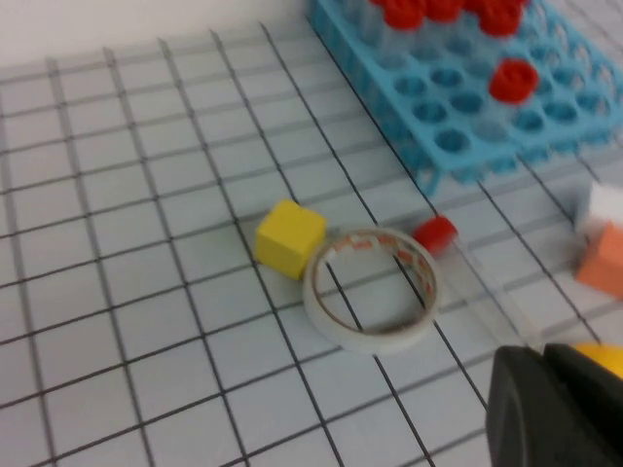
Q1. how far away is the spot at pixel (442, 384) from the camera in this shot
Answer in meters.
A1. It's about 0.377 m away.

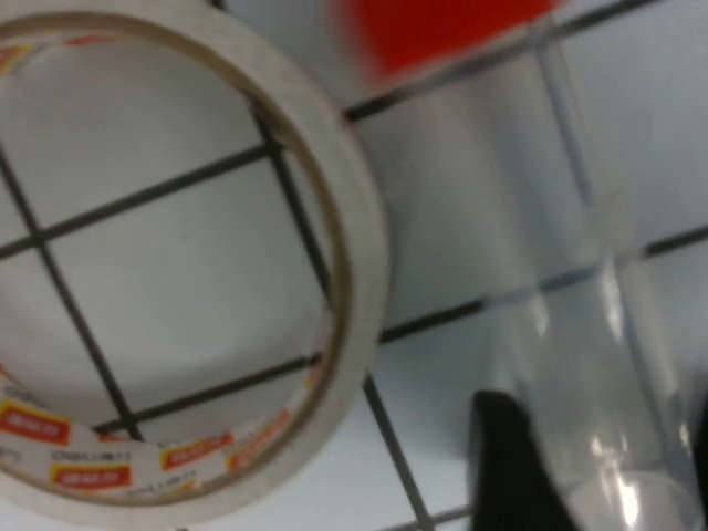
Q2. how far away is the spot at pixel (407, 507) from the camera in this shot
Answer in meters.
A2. It's about 0.138 m away.

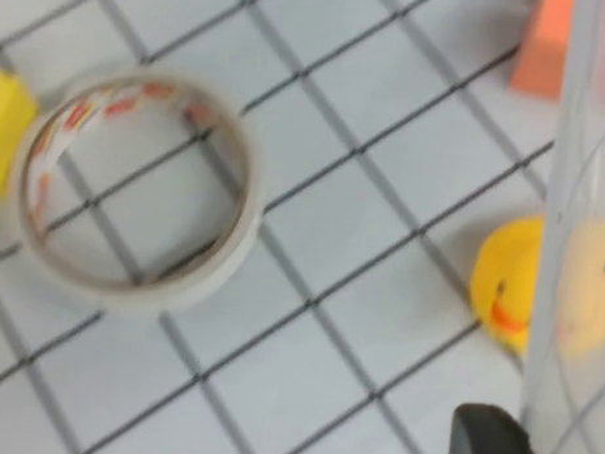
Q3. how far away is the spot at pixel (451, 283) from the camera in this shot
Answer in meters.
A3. It's about 0.293 m away.

